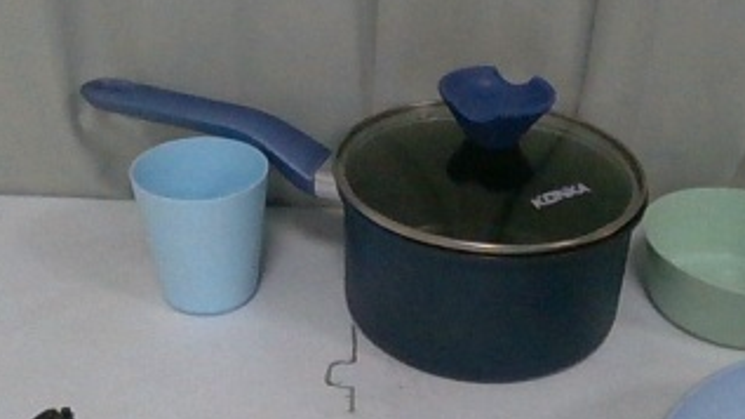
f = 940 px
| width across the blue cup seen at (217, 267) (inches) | 2.5 |
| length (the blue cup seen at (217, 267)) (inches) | 4.1 |
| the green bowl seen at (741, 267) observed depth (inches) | 23.7 |
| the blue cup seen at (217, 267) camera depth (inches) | 20.9 |
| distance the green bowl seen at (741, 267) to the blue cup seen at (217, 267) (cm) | 33.3 |
